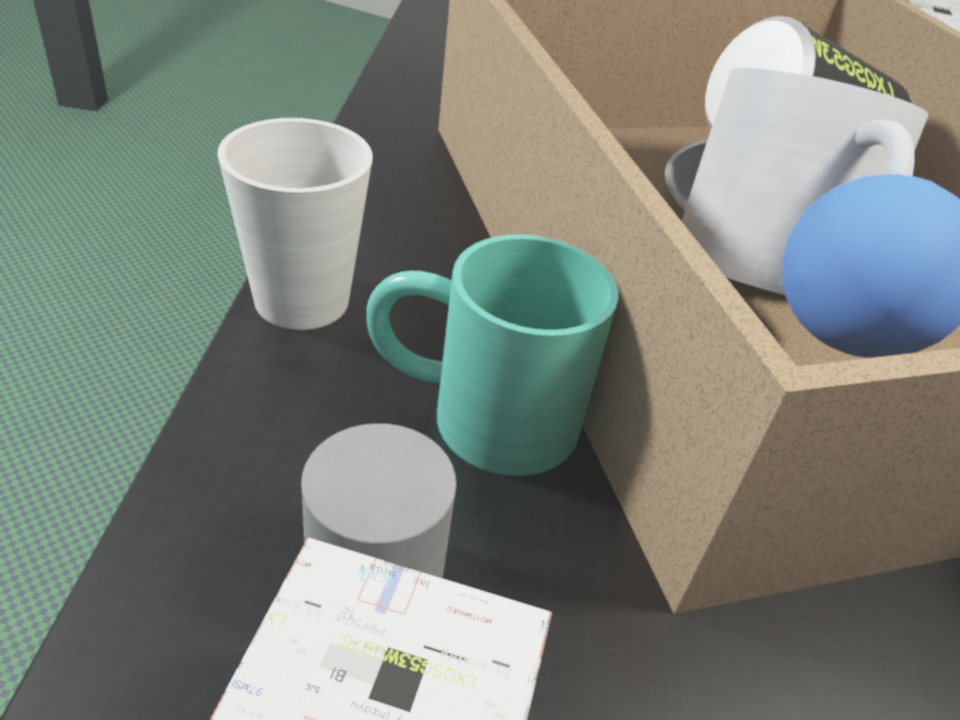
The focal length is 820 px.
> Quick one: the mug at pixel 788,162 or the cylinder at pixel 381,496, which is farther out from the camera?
the mug
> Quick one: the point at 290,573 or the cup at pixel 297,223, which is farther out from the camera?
the cup at pixel 297,223
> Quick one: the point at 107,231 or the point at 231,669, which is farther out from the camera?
the point at 107,231
